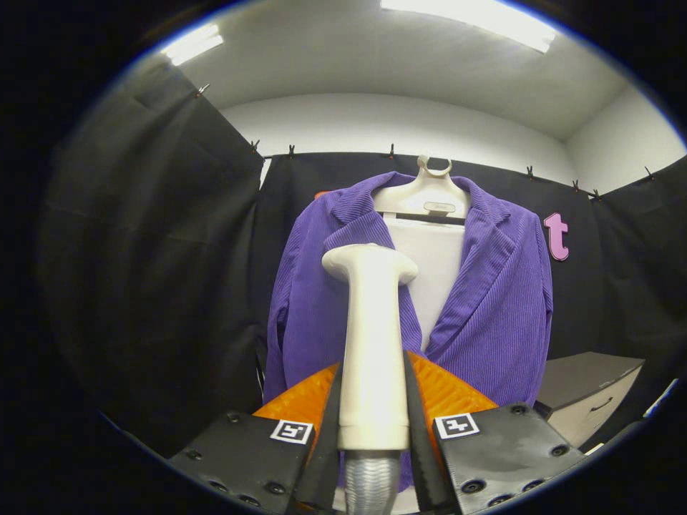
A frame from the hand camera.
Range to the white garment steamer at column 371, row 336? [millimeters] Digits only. 122
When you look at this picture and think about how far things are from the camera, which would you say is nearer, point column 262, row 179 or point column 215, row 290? point column 215, row 290
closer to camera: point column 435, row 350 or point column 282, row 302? point column 435, row 350
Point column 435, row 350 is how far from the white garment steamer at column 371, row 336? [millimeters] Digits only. 172
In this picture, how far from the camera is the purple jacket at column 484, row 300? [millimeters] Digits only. 254
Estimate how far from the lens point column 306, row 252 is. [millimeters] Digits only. 328
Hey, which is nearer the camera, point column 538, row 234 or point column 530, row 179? point column 538, row 234
